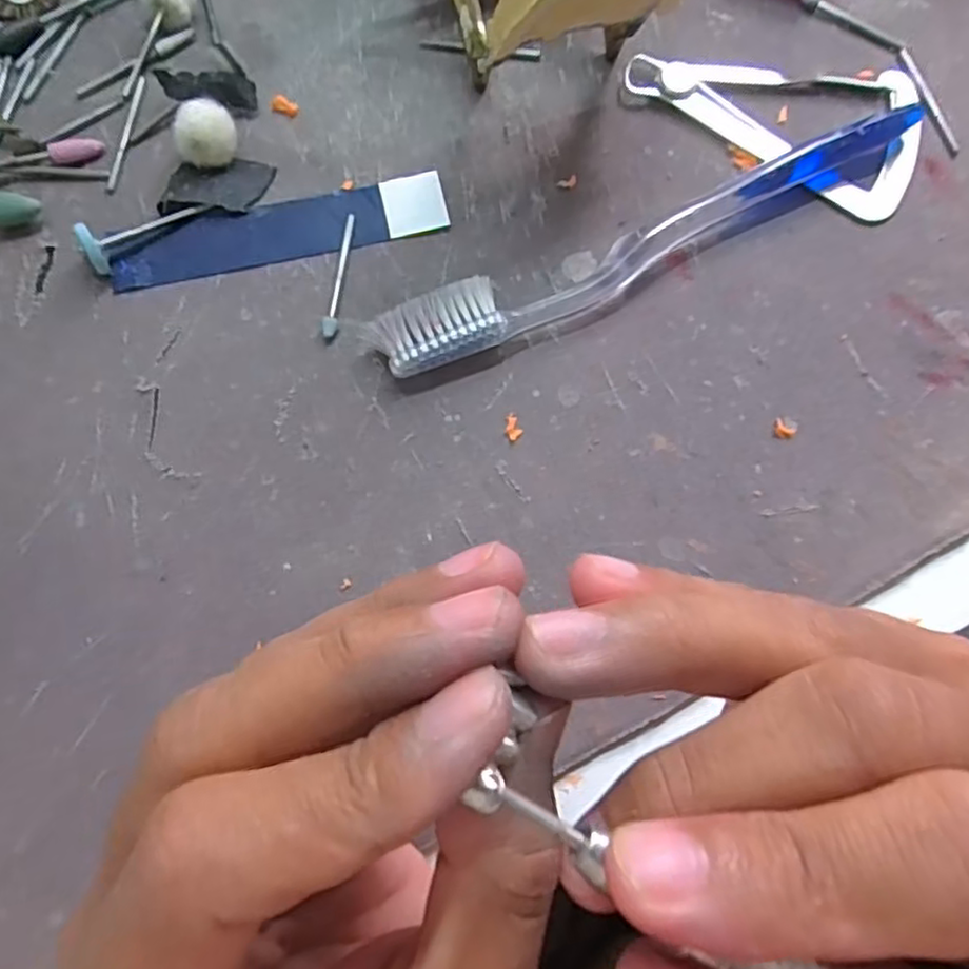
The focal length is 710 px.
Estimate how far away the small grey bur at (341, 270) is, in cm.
21.4
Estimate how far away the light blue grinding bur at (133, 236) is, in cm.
21.3
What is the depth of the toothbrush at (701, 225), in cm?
21.6
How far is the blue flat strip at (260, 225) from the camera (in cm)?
21.9
